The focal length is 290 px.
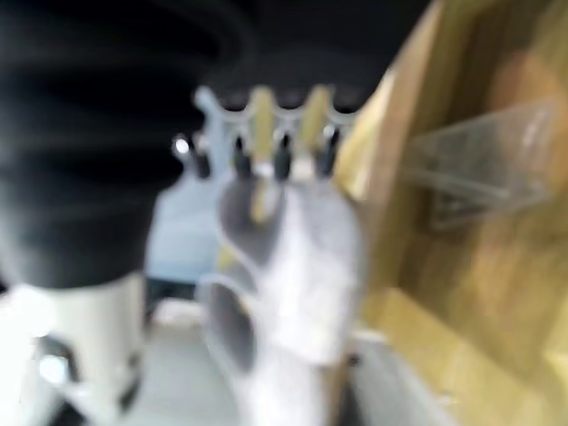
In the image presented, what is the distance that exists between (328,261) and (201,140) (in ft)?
0.299

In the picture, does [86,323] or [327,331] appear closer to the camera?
[86,323]

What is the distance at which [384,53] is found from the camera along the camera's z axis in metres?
0.072

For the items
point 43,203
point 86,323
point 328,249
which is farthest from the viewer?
point 328,249

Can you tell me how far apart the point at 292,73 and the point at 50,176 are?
0.061 m

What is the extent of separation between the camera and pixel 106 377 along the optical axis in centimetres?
13.1

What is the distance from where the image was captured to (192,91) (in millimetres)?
68

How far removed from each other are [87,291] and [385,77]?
0.114m

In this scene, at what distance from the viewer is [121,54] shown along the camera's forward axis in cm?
5.1

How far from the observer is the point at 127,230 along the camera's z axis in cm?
7.9

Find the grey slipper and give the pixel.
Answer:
(291, 260)

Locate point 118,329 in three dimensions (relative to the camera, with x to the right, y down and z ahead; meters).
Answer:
(-0.072, 0.051, 0.119)

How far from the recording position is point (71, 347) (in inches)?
3.70

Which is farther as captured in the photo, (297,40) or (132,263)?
(132,263)

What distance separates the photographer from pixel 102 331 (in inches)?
4.26

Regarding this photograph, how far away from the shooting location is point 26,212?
0.062 m

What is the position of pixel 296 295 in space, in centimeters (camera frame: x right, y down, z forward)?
(0.7, 4.7, 16.1)

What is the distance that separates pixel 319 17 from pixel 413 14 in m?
0.021
